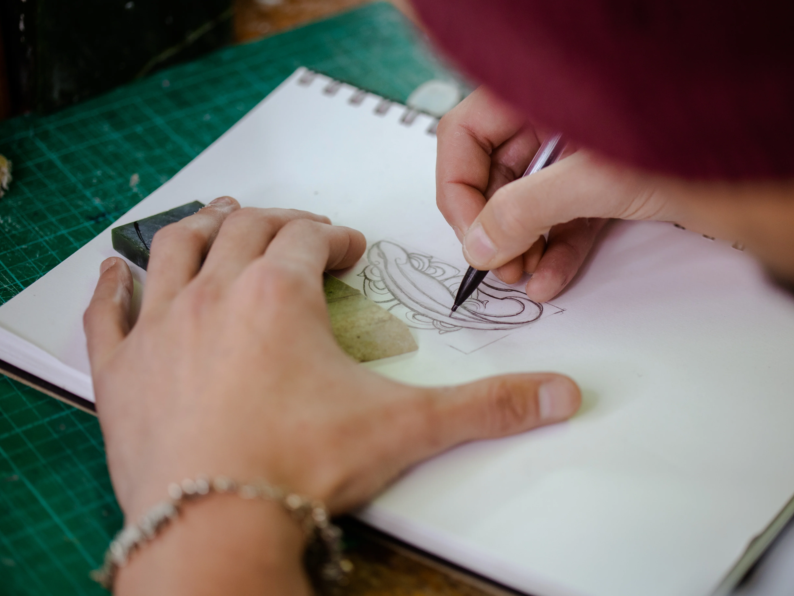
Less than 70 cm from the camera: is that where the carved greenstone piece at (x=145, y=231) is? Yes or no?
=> yes
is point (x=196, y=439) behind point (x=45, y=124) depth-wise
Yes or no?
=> no
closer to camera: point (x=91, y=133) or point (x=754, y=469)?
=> point (x=754, y=469)
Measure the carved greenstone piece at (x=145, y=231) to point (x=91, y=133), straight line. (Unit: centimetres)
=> 11.1 cm
